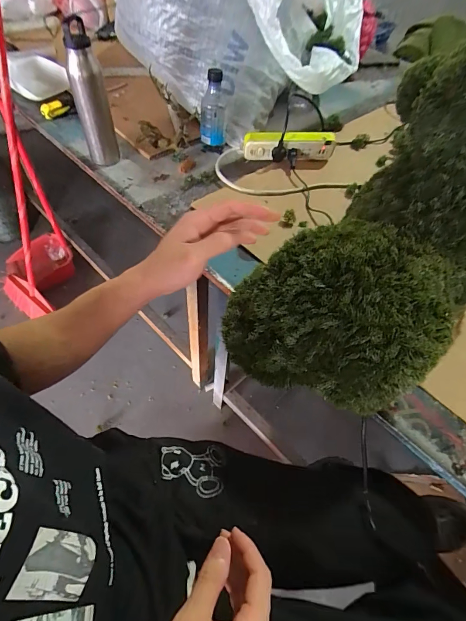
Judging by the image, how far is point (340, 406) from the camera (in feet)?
1.355

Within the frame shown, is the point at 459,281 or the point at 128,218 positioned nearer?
the point at 459,281

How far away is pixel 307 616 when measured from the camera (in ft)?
1.307

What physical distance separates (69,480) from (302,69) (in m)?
0.802

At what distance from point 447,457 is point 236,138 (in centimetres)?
79.7

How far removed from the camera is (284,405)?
1206 mm

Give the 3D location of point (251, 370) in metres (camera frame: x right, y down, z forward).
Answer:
(0.024, 0.080, 0.454)

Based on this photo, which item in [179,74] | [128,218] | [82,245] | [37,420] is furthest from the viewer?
[128,218]

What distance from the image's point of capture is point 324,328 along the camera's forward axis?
0.379 meters

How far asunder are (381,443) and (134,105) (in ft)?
4.253

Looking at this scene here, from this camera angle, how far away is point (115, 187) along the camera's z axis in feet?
2.384

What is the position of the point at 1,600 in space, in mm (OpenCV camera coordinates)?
(-165, 207, 244)

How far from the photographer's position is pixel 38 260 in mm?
1571

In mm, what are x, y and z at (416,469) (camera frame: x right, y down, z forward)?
(613, 531, 1140)

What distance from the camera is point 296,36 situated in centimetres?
85.4

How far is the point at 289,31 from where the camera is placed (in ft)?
2.741

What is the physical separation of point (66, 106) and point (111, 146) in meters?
0.239

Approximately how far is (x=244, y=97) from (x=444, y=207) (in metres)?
0.570

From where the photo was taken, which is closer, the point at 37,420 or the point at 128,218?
the point at 37,420

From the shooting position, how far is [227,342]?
473mm

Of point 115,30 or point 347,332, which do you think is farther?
point 115,30

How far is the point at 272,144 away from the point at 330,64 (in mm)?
261

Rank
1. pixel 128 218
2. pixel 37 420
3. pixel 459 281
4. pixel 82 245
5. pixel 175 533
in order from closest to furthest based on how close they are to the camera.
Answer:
pixel 37 420
pixel 175 533
pixel 459 281
pixel 82 245
pixel 128 218
